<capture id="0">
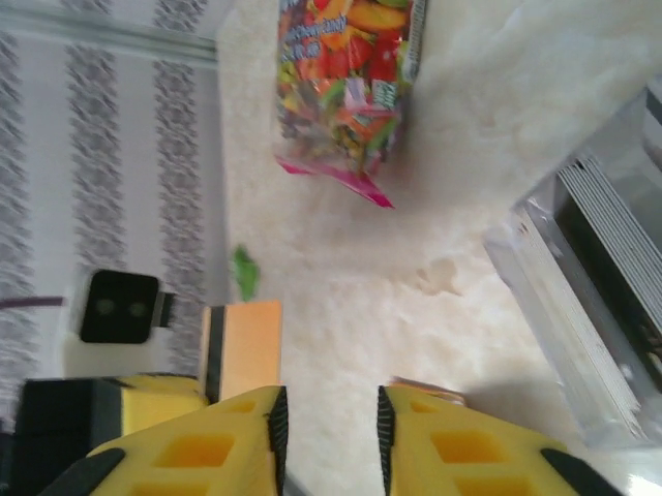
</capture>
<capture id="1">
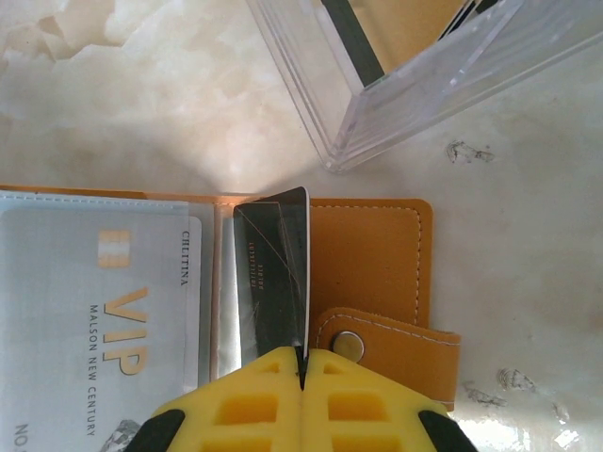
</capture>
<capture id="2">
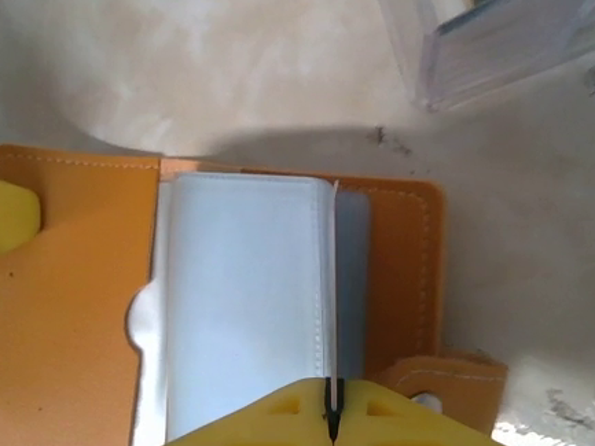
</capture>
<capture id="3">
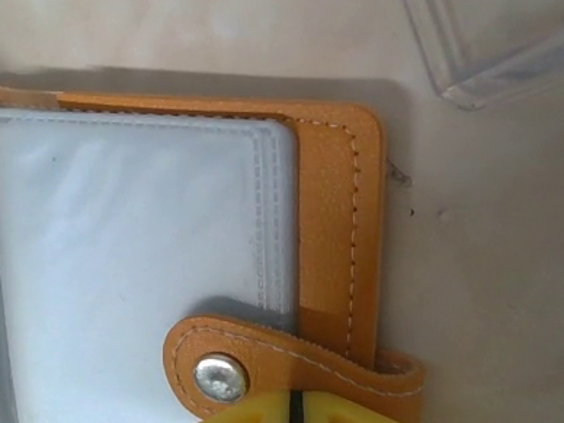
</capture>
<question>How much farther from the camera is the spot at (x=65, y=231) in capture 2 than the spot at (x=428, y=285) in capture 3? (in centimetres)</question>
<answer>9.0 centimeters</answer>
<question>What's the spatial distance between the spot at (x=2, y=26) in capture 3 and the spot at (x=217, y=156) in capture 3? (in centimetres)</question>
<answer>Around 5.7 centimeters</answer>
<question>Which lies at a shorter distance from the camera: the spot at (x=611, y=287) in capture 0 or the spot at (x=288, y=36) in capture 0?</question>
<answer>The spot at (x=611, y=287) in capture 0</answer>
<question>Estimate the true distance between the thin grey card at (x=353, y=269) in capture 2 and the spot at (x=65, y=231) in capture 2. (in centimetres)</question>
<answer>Around 10.1 centimeters</answer>
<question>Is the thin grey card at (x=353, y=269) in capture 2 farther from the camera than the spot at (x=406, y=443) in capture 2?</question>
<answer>Yes</answer>
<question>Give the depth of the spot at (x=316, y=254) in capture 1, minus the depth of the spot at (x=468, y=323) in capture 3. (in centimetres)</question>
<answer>3.3 centimeters</answer>
